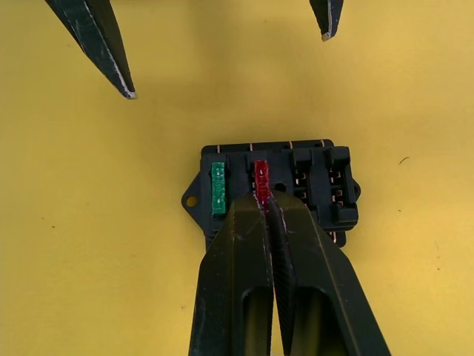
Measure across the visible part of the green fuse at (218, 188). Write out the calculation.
Actual size ≈ 2.1 cm
Edge pixels: (217, 162), (219, 214)
Apparent size = sqrt((219 - 217)^2 + (214 - 162)^2) = 52 px
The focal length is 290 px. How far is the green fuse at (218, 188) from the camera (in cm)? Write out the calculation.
Depth = focal length * actual size / apparent size = 290 * 2.1 / 52 = 11.7 cm
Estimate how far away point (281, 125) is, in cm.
14.8
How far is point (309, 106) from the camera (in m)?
0.151
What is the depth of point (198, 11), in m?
0.160
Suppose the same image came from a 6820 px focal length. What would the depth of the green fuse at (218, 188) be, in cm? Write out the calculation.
Depth = focal length * actual size / apparent size = 6820 * 2.1 / 52 = 275.4 cm
